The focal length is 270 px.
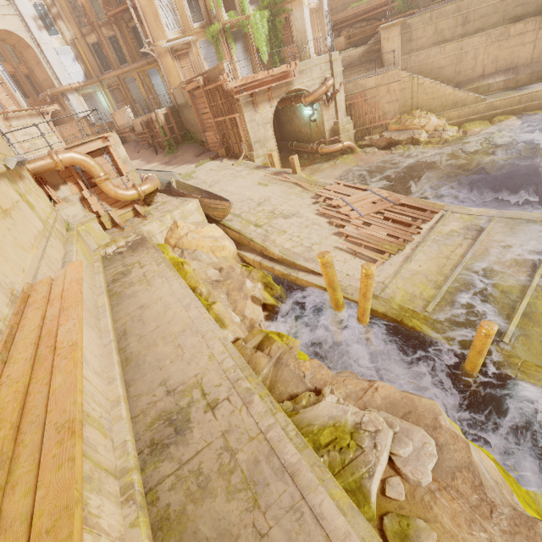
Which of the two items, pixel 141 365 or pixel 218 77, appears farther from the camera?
pixel 218 77

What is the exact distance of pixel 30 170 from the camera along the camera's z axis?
30.4ft

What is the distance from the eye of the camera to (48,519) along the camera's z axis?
1360 millimetres

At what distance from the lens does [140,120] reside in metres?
24.2

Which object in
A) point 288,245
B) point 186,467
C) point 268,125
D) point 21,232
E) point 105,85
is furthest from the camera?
point 105,85

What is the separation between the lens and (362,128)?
20.4 meters

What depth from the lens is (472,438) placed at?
5.75 meters

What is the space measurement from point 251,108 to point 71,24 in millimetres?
27497

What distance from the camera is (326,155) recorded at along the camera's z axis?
21.1 meters

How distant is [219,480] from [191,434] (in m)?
0.70

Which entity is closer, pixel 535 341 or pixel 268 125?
pixel 535 341

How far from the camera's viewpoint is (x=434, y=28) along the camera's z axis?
61.5ft

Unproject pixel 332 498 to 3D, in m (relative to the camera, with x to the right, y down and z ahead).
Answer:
(0.65, 2.41, 2.87)

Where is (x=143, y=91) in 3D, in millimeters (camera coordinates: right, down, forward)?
(-14624, -20648, 31094)

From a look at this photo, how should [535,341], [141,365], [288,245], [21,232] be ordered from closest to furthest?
[141,365], [21,232], [535,341], [288,245]

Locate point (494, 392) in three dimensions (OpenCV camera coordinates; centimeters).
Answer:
(517, 281, 628)

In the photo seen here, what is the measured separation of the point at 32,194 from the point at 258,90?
1443cm

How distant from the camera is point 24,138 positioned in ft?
78.1

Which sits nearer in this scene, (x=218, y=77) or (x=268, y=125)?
(x=218, y=77)

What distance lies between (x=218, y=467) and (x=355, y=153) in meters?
21.6

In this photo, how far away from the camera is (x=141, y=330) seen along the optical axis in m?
5.41

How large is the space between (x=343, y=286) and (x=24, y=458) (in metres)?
8.09

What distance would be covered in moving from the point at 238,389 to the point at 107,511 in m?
1.73
